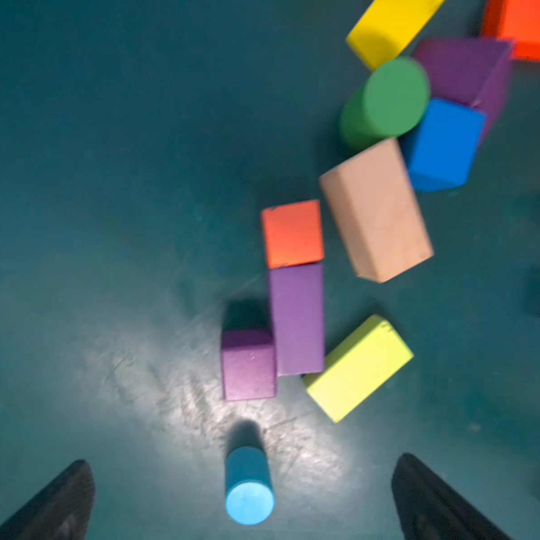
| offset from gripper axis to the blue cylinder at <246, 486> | right 4 millimeters; down 84 millimeters |
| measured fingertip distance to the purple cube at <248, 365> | 69 millimeters |
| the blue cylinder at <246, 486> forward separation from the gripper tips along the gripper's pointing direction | 47 millimeters |
